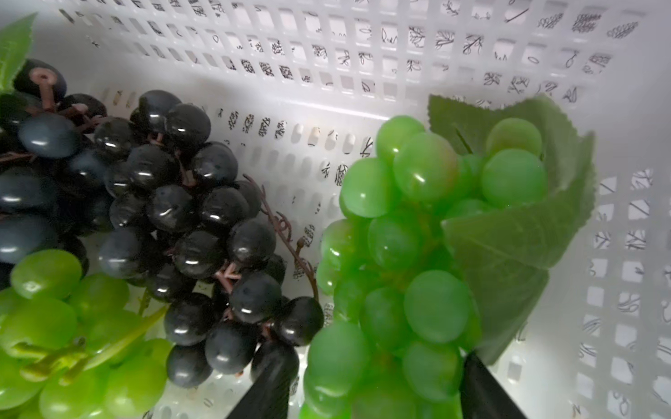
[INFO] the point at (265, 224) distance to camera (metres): 0.13
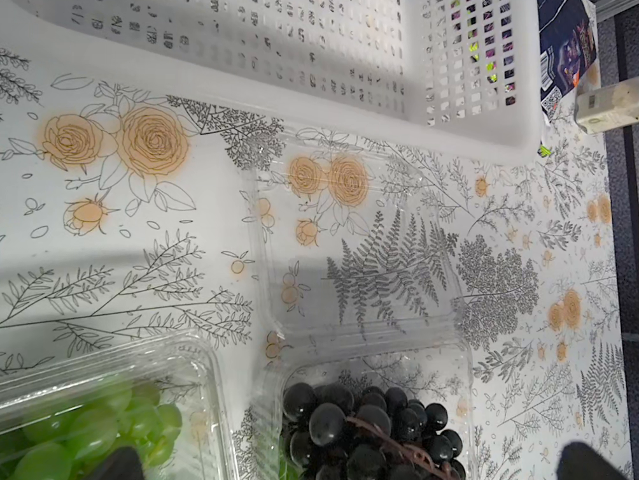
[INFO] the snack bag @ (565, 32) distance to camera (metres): 0.46
